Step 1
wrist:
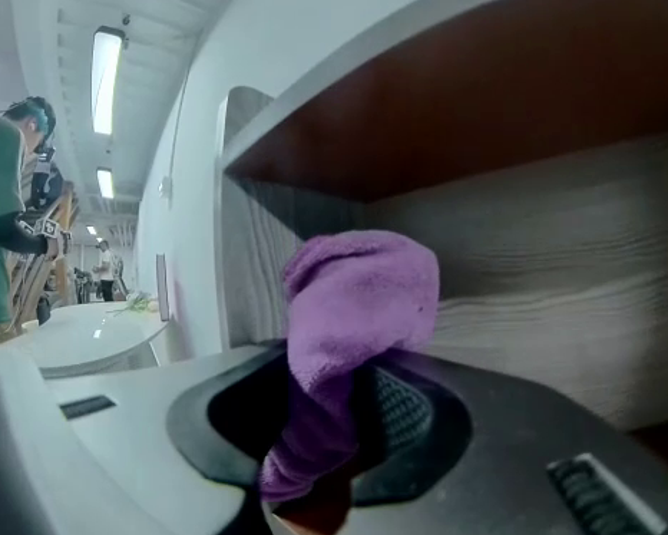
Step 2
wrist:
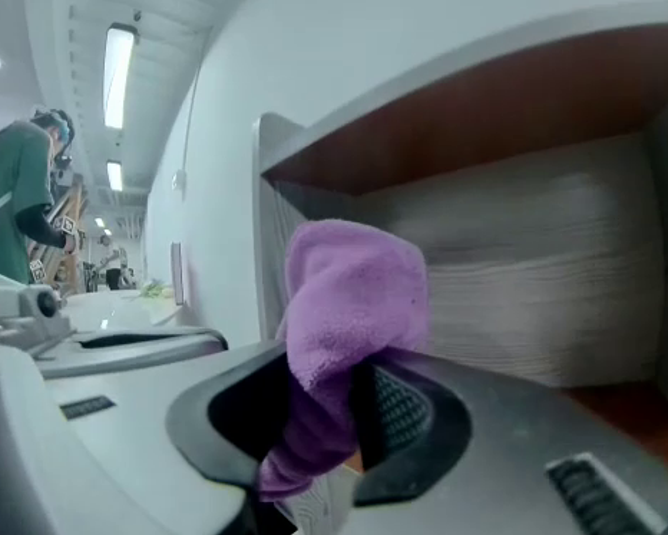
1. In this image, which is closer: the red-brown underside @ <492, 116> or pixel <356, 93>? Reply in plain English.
Between the red-brown underside @ <492, 116> and pixel <356, 93>, the lens is nearest to the red-brown underside @ <492, 116>.
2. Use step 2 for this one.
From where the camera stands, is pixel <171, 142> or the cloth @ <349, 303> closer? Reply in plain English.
Depth-wise, of pixel <171, 142> and the cloth @ <349, 303>, the nearer is the cloth @ <349, 303>.
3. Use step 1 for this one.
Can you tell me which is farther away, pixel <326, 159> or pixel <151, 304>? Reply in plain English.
Measured from the camera, the farther of pixel <326, 159> and pixel <151, 304> is pixel <151, 304>.
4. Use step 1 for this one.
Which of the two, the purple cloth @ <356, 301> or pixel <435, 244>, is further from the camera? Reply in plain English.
Comparing the purple cloth @ <356, 301> with pixel <435, 244>, the object at greater depth is pixel <435, 244>.
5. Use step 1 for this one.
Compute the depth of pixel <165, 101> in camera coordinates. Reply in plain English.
Judging by eye, pixel <165, 101> is 133.9 centimetres from the camera.
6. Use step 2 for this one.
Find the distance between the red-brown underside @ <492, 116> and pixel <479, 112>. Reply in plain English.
The segment joining the red-brown underside @ <492, 116> and pixel <479, 112> has a length of 1.1 centimetres.
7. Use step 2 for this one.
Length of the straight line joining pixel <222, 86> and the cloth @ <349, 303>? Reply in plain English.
The actual distance between pixel <222, 86> and the cloth @ <349, 303> is close to 91.1 centimetres.
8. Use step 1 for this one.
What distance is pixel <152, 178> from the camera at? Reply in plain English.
The distance from the camera to pixel <152, 178> is 145.7 centimetres.
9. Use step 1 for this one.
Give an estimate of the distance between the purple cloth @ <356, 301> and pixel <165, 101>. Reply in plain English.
Measured point to point, the purple cloth @ <356, 301> and pixel <165, 101> are 257.4 centimetres apart.
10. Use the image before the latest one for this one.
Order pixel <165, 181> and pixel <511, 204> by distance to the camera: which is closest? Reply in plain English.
Between pixel <165, 181> and pixel <511, 204>, the one that comes first in depth is pixel <511, 204>.
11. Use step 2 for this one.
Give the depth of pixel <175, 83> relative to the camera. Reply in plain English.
Judging by eye, pixel <175, 83> is 124.9 centimetres from the camera.
